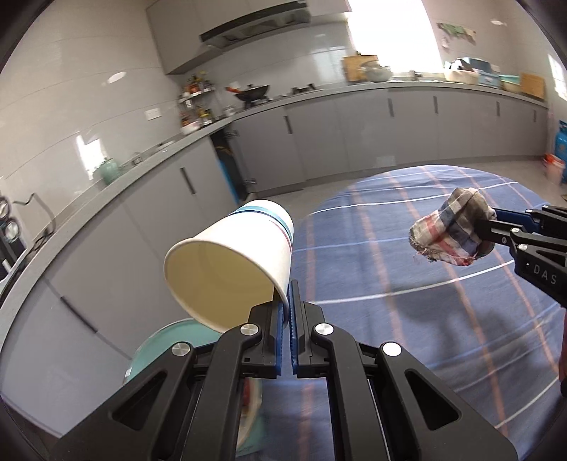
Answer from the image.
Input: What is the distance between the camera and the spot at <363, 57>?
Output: 4.7ft
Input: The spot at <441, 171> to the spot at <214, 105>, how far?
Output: 7.4ft
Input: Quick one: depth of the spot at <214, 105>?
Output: 6.4ft
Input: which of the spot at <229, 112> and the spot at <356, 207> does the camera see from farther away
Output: The spot at <229, 112>
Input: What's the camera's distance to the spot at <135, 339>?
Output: 1.8ft
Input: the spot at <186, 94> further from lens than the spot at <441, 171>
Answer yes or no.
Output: Yes
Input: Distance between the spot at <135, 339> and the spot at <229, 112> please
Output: 5.8ft
